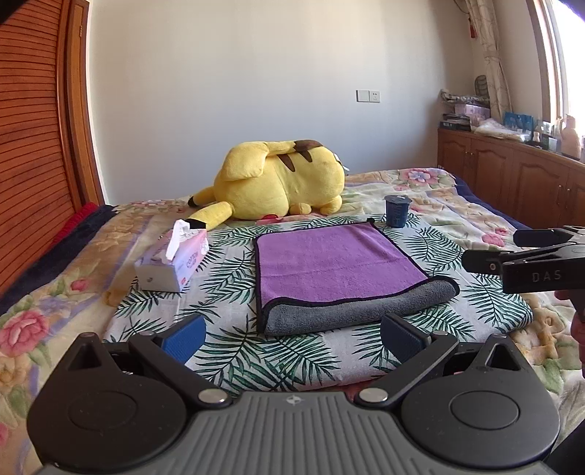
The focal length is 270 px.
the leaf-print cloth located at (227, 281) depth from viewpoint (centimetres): 44.0
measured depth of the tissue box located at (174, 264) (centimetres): 39.5
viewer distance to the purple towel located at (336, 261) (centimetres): 47.1
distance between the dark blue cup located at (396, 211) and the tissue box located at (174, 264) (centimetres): 47.2
